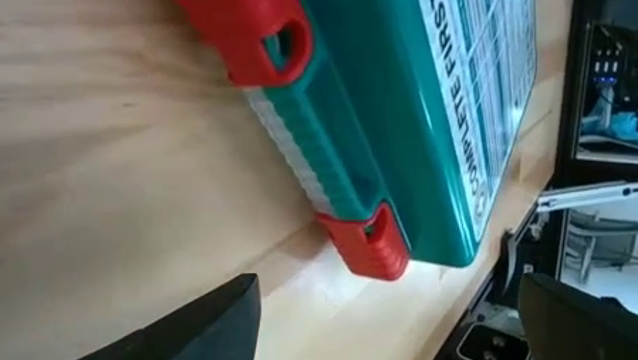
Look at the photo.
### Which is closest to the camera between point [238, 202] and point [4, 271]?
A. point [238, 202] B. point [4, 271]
B

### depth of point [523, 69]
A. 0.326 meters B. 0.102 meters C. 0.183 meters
C

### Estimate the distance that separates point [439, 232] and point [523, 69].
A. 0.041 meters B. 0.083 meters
B

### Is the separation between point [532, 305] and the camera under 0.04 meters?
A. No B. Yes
A

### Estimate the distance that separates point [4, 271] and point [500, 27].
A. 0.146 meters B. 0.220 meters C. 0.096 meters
A

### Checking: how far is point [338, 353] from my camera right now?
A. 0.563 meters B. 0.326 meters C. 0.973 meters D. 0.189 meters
D

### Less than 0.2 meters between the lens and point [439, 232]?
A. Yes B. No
A

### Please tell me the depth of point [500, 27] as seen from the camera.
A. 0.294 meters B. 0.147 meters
B

